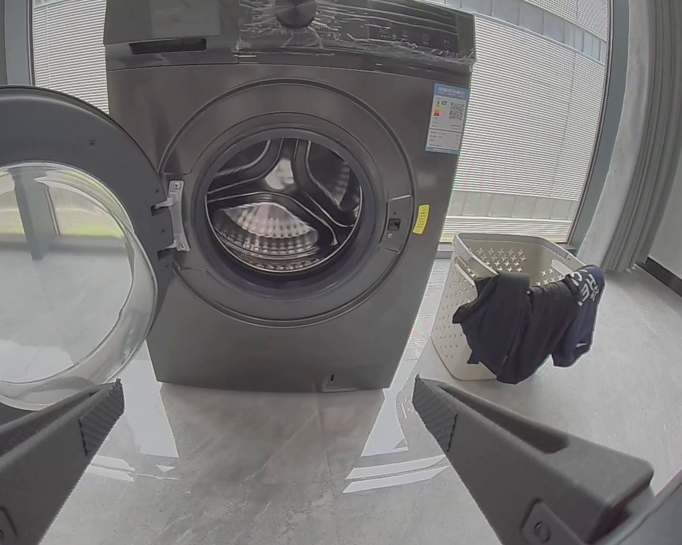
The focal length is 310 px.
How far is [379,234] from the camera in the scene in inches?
22.31

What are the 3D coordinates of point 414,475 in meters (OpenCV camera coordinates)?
(0.176, 0.437, 0.629)

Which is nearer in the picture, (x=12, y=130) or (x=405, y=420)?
(x=12, y=130)

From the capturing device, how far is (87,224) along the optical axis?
0.282 meters

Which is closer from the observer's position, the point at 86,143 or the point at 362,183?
the point at 86,143

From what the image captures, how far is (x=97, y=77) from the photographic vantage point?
806mm

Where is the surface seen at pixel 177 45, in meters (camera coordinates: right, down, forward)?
(-0.218, -0.323, 0.324)

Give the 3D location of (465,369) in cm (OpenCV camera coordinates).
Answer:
(35.0, 26.8, 85.5)

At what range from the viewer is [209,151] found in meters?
0.429

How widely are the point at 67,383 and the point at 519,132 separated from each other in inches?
72.65

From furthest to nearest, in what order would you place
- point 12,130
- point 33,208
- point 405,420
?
point 405,420
point 33,208
point 12,130

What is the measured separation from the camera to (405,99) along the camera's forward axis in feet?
1.451

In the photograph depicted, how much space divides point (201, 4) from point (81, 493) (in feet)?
2.940

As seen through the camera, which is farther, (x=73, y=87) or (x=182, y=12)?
(x=73, y=87)

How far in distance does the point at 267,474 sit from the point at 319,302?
1.228 feet

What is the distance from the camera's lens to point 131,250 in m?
0.323

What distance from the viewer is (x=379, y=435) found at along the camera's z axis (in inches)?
27.77

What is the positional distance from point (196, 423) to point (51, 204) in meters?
0.578

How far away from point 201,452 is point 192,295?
346mm

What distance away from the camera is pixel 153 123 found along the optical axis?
379 millimetres

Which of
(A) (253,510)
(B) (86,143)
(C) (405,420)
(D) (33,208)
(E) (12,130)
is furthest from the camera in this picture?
(C) (405,420)

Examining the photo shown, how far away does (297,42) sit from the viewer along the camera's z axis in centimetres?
36.0

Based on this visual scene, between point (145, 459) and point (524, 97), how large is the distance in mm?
1943
